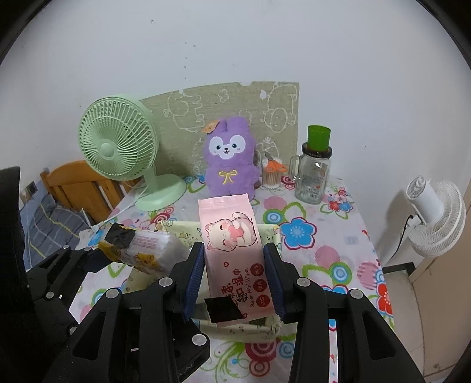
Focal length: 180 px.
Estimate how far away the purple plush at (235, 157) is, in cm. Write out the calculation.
Actual size: about 12.1 cm
Endpoints: (205, 159), (253, 157)
Apparent size = sqrt((253 - 205)^2 + (159 - 157)^2) = 48 px
Depth = focal length * actual size / apparent size = 180 * 12.1 / 48 = 45.4 cm
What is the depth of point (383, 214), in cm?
56.4
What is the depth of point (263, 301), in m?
0.10
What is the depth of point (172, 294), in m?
0.07
